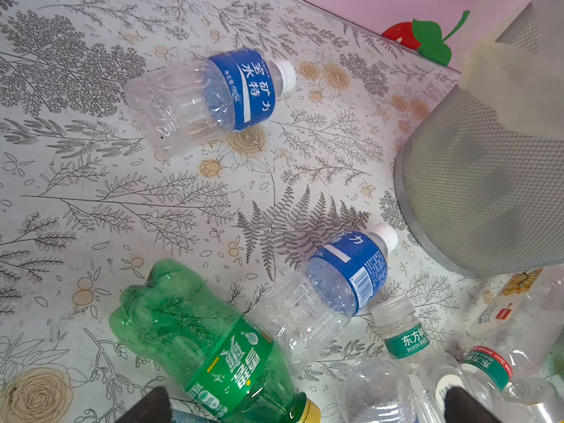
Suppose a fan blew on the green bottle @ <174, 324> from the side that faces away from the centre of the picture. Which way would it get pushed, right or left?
right
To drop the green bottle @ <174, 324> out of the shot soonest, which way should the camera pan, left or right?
right
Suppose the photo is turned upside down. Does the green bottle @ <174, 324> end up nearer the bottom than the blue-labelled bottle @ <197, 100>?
no
